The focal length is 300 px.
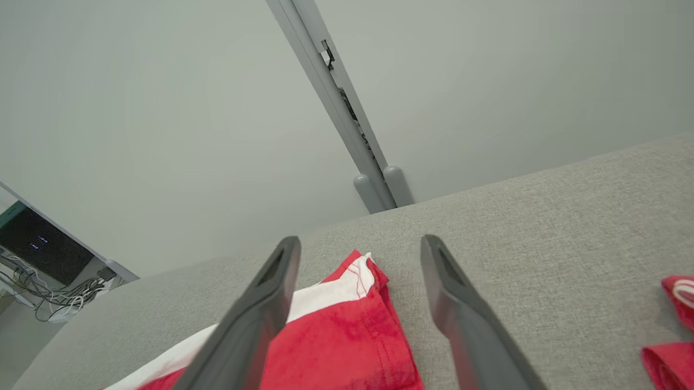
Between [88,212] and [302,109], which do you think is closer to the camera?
[302,109]

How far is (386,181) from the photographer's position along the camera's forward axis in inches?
26.01

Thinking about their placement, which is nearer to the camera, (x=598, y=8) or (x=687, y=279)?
(x=687, y=279)

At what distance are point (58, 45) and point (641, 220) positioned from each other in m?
0.982

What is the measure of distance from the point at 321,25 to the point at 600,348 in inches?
22.61

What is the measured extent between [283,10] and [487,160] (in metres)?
0.470

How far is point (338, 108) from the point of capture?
607mm

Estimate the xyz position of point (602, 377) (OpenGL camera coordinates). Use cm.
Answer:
(12.7, -9.0, -13.3)

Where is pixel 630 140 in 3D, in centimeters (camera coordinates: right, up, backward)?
(50.7, 9.8, -51.3)

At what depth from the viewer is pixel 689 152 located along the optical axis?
0.708 feet

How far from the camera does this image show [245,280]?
0.345m

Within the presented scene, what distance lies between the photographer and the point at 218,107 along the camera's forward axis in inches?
26.14

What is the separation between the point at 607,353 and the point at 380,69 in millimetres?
516

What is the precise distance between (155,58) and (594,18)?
2.569ft

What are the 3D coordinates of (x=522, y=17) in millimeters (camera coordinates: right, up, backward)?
(270, 273, -463)

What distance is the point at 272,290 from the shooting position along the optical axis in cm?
8.3

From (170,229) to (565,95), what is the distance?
1.038 m

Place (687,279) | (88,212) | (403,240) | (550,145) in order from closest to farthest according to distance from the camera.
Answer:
1. (687,279)
2. (403,240)
3. (550,145)
4. (88,212)

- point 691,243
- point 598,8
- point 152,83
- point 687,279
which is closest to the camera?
point 687,279

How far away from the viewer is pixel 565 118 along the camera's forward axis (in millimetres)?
521

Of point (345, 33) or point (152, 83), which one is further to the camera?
point (152, 83)

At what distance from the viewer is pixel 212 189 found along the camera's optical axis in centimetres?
79.4

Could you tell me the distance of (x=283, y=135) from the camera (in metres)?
0.667
